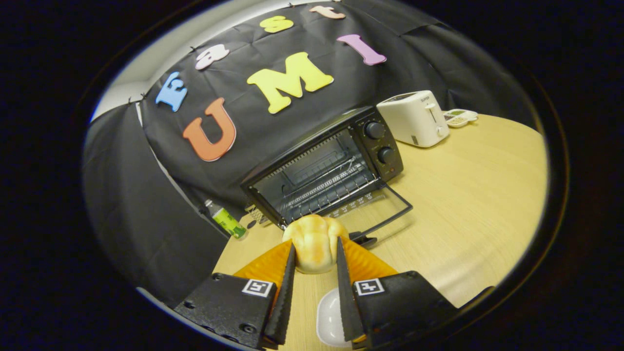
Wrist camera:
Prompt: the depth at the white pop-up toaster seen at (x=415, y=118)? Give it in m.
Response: About 0.312 m

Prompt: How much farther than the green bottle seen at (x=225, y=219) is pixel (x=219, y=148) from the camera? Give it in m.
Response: About 0.189 m

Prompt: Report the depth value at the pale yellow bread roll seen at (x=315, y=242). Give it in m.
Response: About 0.125 m

